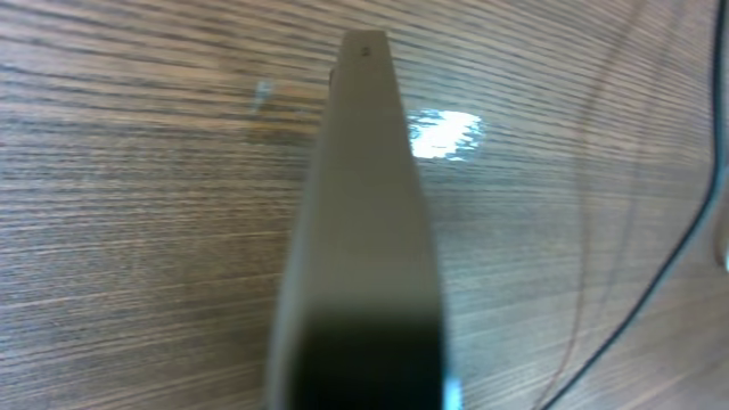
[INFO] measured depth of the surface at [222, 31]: 9 centimeters
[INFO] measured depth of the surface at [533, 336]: 22 centimeters
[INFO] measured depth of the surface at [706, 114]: 24 centimeters
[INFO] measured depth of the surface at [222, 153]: 10 centimeters
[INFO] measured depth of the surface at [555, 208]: 19 centimeters
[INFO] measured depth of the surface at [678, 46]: 20 centimeters
